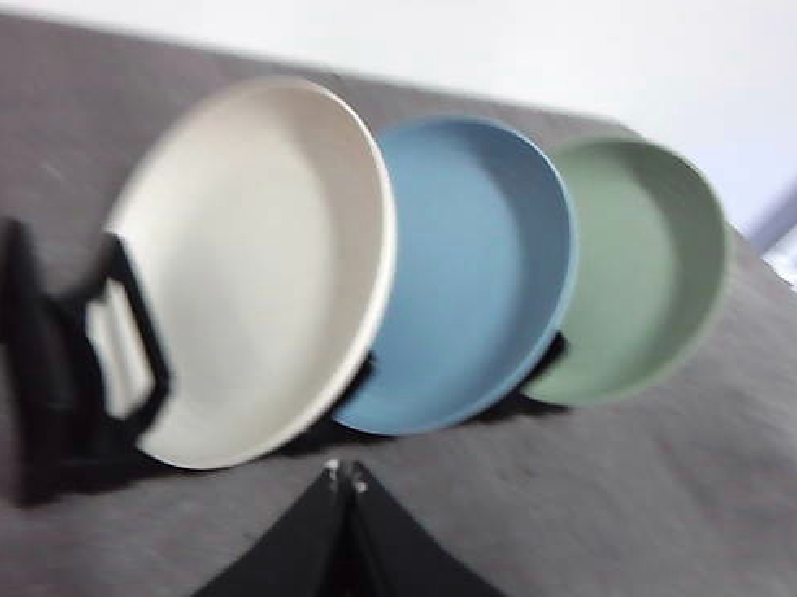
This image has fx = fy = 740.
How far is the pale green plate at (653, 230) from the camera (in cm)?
52.6
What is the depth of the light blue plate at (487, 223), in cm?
45.1
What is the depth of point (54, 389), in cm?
31.6
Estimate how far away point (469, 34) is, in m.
0.905
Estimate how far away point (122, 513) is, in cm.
37.8
